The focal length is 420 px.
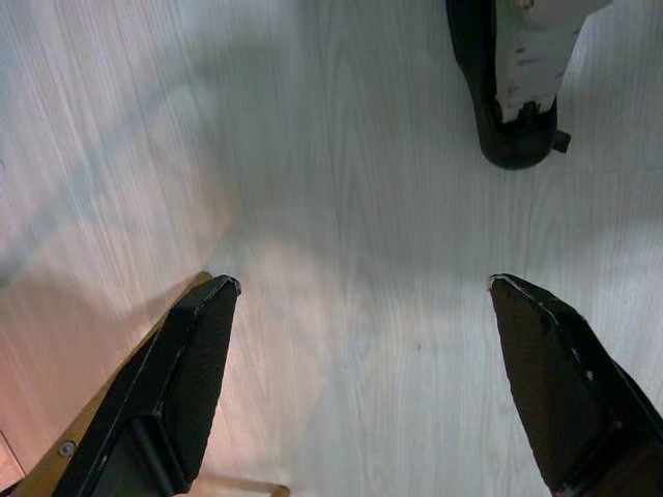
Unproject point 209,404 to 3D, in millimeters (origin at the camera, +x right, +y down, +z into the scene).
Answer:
(-25, 31, 84)

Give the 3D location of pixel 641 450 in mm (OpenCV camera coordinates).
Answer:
(47, 31, 64)

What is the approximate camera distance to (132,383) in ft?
0.23

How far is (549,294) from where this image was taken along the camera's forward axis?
0.09 m

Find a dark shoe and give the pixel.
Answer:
(514, 78)

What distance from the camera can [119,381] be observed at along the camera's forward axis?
6.9 cm

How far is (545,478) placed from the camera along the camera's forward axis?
82 millimetres

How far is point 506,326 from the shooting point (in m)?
0.10

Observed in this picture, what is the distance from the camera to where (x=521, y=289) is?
9.4 cm

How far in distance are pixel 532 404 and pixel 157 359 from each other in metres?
0.07

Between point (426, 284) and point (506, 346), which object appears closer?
point (506, 346)

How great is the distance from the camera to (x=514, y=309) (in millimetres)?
96

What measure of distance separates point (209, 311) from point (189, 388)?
0.054 feet

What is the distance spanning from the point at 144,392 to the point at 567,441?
0.07m

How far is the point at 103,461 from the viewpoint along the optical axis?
0.06m

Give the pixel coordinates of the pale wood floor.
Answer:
(342, 187)

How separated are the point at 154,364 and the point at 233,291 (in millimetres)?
34

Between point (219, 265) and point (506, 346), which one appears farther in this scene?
point (219, 265)
